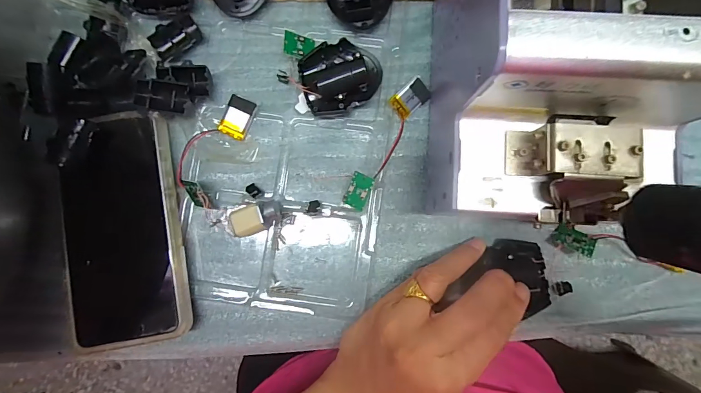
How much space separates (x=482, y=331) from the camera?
21.8 cm

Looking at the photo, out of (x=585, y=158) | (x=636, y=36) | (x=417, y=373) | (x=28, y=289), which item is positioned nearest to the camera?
(x=636, y=36)

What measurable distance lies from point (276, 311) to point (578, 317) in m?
0.22

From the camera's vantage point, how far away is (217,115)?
0.937 ft

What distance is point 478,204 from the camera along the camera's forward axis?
20.3cm

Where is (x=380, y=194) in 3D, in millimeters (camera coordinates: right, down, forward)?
(23, -2, 280)

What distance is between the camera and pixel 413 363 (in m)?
0.21

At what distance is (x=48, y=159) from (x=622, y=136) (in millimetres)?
363

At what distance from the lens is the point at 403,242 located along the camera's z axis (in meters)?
0.28

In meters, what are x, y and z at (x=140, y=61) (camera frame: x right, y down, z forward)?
(-0.160, -0.103, 0.278)

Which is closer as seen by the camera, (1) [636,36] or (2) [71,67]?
(1) [636,36]

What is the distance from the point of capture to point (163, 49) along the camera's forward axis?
285 mm

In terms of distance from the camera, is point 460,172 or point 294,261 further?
point 294,261

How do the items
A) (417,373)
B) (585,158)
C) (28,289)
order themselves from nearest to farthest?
1. (585,158)
2. (417,373)
3. (28,289)

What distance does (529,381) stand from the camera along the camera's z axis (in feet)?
1.25

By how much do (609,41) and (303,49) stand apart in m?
0.20

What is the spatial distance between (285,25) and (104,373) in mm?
1129

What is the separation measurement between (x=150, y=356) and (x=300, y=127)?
0.21m

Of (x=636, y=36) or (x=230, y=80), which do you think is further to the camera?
(x=230, y=80)

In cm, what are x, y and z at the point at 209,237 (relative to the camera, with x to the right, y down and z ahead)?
(-10.7, 3.1, 28.1)

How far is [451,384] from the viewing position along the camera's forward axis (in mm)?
211

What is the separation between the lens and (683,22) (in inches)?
5.55

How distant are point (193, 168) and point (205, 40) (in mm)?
102
